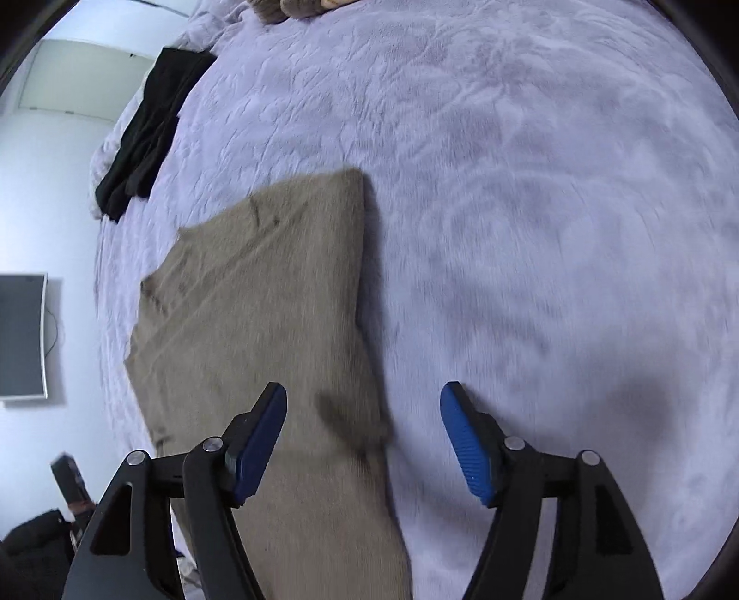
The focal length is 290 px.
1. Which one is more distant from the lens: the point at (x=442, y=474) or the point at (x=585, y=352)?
The point at (x=442, y=474) is deeper.
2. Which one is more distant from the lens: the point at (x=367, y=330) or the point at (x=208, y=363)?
The point at (x=208, y=363) is deeper.
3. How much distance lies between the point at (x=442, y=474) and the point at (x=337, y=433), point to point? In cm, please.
About 6.0 cm.
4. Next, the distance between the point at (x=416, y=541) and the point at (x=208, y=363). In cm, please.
Best guess: 20.9 cm.
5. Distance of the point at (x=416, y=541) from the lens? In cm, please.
12.1 cm from the camera.
